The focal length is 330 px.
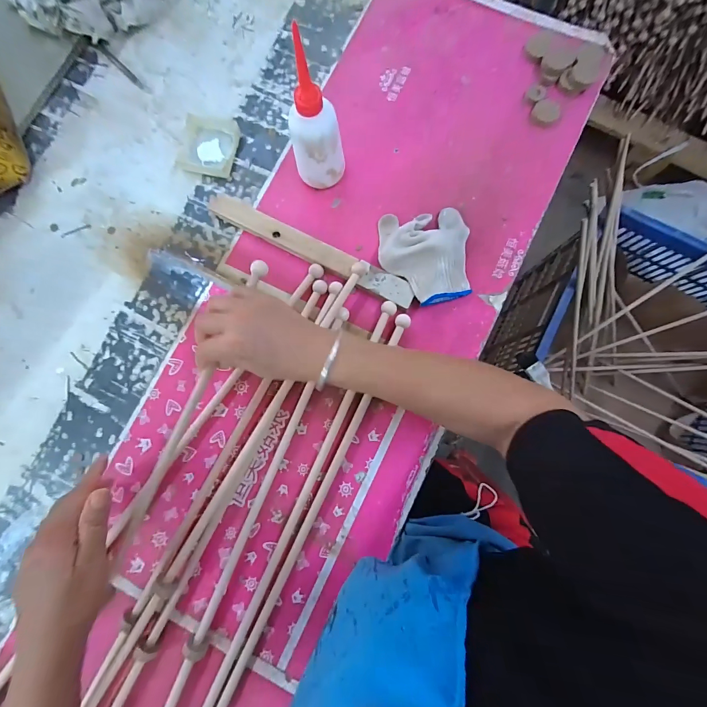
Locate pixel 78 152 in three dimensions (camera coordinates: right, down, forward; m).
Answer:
(-0.386, -0.283, 0.470)

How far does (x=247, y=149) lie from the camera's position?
0.47 m

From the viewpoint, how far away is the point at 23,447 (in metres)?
0.42

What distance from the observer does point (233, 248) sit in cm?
45.0

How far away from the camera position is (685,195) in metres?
0.96

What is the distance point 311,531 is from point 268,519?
0.176ft

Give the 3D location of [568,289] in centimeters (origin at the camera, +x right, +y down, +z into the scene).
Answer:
(43.7, -13.0, 68.2)

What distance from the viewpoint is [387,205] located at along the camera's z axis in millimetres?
453

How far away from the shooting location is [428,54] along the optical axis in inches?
18.84

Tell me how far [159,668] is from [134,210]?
1.832ft

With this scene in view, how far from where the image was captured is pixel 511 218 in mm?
442

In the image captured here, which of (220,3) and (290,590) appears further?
(220,3)

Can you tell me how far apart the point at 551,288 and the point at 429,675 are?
0.82 m

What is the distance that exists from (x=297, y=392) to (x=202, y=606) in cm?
26.7

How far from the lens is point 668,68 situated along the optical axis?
3.014ft

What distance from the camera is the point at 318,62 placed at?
48.0 centimetres

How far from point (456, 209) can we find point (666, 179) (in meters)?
1.15

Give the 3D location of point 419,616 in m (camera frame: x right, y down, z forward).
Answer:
(0.044, 0.177, 0.225)

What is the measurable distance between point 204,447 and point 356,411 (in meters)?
0.19

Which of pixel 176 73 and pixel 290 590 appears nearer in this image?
pixel 290 590

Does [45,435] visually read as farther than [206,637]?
Yes

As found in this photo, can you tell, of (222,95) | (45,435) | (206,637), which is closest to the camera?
(206,637)

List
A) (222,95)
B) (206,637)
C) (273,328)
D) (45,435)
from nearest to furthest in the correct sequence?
1. (273,328)
2. (206,637)
3. (45,435)
4. (222,95)
